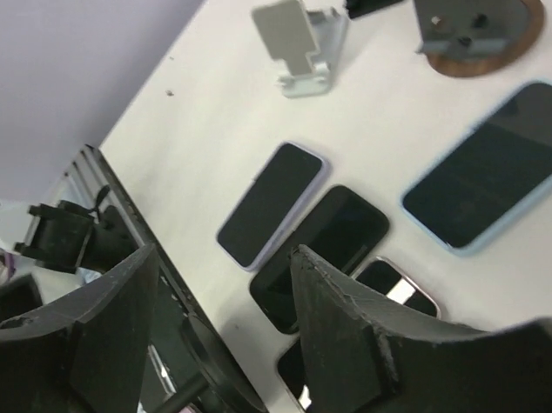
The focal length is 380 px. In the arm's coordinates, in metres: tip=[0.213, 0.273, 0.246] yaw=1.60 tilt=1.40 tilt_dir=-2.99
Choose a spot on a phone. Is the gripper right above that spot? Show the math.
Phone: at (530, 145)
Spot straight below the gripper: (388, 329)
Offset right in the image ≈ 0.137 m
Offset up in the image ≈ 0.124 m
Image right, in the arm's axes = (cos(yaw), sin(yaw)) = (cos(1.60), sin(1.60)) = (-0.029, 1.000)
Image up, in the arm's axes = (-sin(yaw), cos(yaw)) = (-1.000, -0.029)
Move = offset right * image right + offset up * image up = 0.137 * (-0.029, 1.000) + 0.124 * (-1.000, -0.029) = (-0.128, 0.133) m
New position = tip + move = (0.213, 0.273) + (-0.128, 0.133) = (0.085, 0.406) m
Length of the move = sqrt((-0.128)^2 + 0.133^2) = 0.185 m
Lined up (within 0.02 m)? 0.185 >= 0.02, so no
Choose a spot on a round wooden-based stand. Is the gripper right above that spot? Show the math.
Round wooden-based stand: at (474, 67)
Spot straight below the gripper: (388, 329)
Offset right in the image ≈ 0.123 m
Offset up in the image ≈ 0.216 m
Image right, in the arm's axes = (cos(yaw), sin(yaw)) = (cos(1.60), sin(1.60)) = (-0.029, 1.000)
Image up, in the arm's axes = (-sin(yaw), cos(yaw)) = (-1.000, -0.029)
Move = offset right * image right + offset up * image up = 0.123 * (-0.029, 1.000) + 0.216 * (-1.000, -0.029) = (-0.220, 0.117) m
New position = tip + move = (0.213, 0.273) + (-0.220, 0.117) = (-0.007, 0.390) m
Length of the move = sqrt((-0.220)^2 + 0.117^2) = 0.249 m
Lined up (within 0.02 m)? 0.249 >= 0.02, so no
